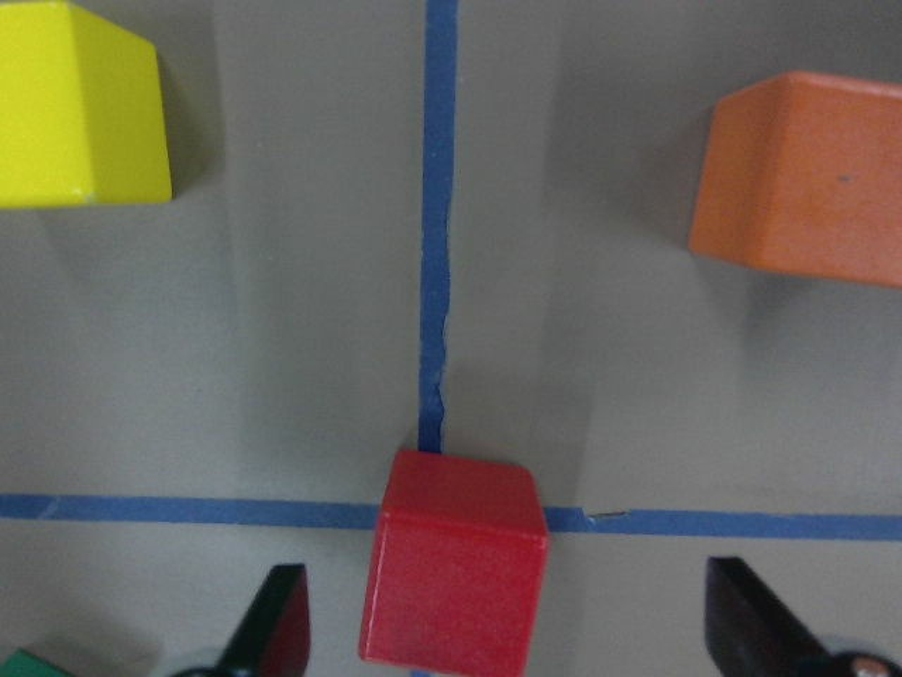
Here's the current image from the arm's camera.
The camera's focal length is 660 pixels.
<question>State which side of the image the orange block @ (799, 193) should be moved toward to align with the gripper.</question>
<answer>left</answer>
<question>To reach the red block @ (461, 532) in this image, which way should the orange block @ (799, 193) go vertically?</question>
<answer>down</answer>
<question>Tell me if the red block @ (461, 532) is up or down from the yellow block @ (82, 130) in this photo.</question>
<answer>down</answer>
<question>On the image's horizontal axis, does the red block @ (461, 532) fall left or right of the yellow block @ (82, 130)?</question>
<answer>right</answer>
